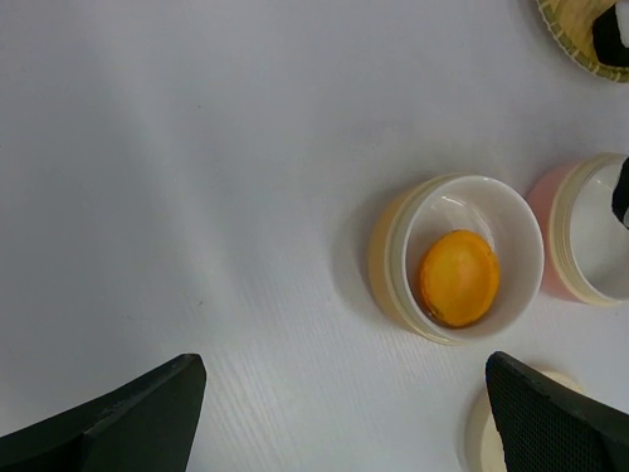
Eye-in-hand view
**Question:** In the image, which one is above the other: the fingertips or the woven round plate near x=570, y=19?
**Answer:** the woven round plate near x=570, y=19

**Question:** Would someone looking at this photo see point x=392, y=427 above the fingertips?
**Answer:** no

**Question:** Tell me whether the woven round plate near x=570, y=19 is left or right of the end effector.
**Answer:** right

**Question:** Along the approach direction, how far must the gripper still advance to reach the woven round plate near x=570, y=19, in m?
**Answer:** 0.331

